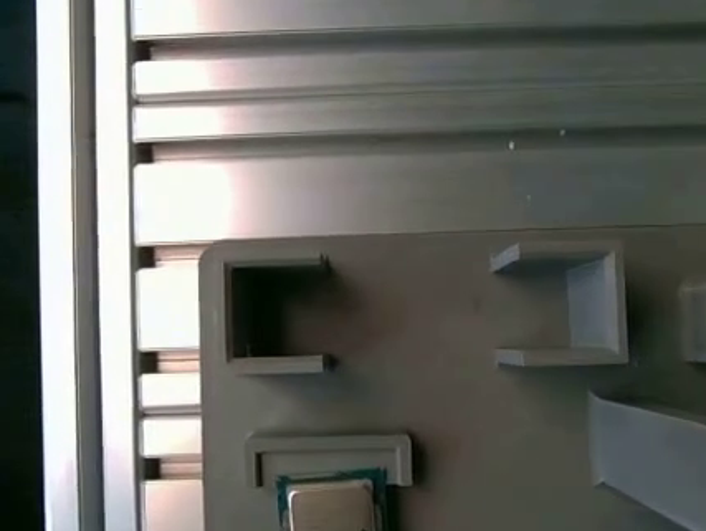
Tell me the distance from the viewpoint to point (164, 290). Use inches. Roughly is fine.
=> 10 in
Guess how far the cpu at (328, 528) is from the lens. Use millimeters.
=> 216 mm
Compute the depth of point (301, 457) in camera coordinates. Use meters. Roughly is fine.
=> 0.22 m
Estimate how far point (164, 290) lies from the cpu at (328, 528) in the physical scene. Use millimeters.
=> 106 mm
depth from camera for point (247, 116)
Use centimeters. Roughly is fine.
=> 25 cm
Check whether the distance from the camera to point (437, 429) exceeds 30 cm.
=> no
